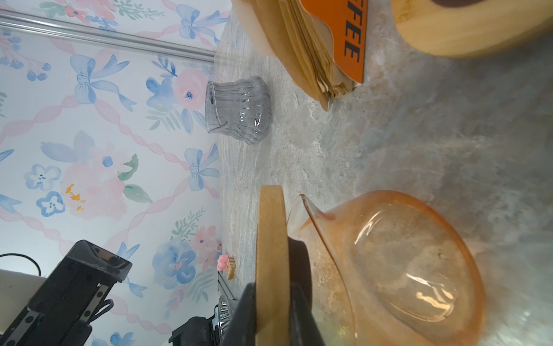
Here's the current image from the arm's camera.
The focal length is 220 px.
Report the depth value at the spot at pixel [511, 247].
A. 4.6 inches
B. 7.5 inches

A

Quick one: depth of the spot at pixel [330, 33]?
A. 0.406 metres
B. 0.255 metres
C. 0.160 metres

C

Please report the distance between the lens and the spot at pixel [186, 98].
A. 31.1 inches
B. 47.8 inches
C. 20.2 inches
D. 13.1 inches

A

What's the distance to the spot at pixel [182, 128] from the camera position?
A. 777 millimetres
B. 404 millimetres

A

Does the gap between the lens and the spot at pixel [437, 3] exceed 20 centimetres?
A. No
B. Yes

A

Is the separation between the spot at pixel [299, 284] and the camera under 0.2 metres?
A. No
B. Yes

B

